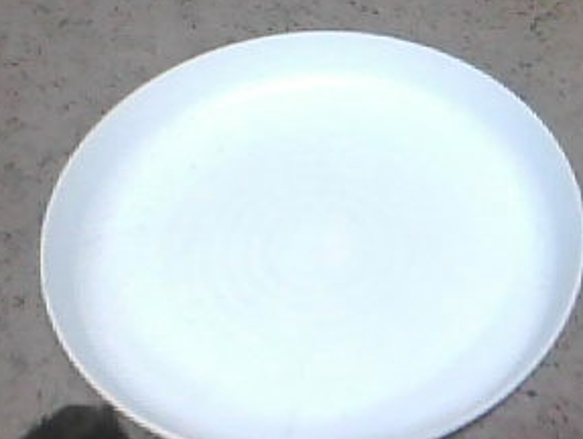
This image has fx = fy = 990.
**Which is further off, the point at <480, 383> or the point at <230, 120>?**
The point at <230, 120>.

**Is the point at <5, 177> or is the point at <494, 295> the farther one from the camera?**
The point at <5, 177>.

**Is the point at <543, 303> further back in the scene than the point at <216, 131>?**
No.

